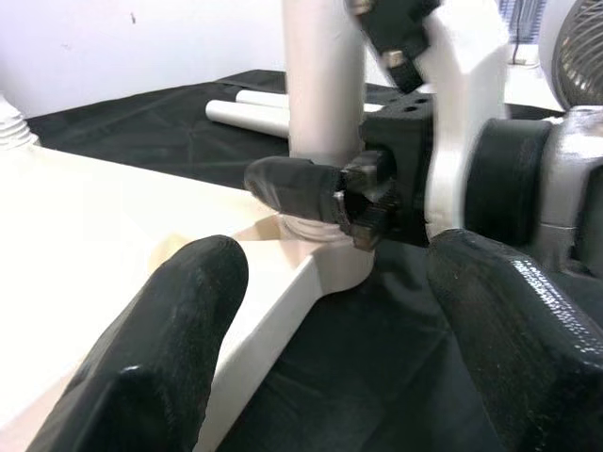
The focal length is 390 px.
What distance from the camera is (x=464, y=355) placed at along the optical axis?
0.082 meters

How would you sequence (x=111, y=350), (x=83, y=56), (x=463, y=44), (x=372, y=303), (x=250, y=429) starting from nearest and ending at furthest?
(x=111, y=350) < (x=463, y=44) < (x=250, y=429) < (x=372, y=303) < (x=83, y=56)

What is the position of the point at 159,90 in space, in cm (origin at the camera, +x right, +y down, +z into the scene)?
(-21.5, -19.6, 56.0)

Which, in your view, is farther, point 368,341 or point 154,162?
point 154,162

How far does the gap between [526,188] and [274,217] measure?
134 mm

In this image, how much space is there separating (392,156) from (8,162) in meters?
0.324

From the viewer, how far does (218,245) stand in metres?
0.091

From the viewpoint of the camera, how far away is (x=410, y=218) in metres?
0.143

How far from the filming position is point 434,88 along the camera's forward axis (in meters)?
0.116

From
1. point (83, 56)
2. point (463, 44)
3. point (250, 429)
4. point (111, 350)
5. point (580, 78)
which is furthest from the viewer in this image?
point (83, 56)

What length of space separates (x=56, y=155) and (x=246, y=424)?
0.289 m

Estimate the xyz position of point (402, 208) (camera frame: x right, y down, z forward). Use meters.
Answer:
(0.037, -0.006, 0.143)

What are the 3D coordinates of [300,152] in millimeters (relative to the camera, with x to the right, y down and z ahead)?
(-3, -36, 194)

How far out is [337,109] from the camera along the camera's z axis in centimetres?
17.8

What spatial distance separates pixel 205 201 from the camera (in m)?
0.237

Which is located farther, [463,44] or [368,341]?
[368,341]

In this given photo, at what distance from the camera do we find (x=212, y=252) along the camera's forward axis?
0.282ft

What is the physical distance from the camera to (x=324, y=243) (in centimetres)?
18.9

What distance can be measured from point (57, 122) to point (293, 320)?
1.391 ft

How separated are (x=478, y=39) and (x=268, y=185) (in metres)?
0.094

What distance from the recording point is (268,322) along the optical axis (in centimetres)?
16.0

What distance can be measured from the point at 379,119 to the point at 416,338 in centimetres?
10.7

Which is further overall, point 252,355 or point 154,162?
point 154,162
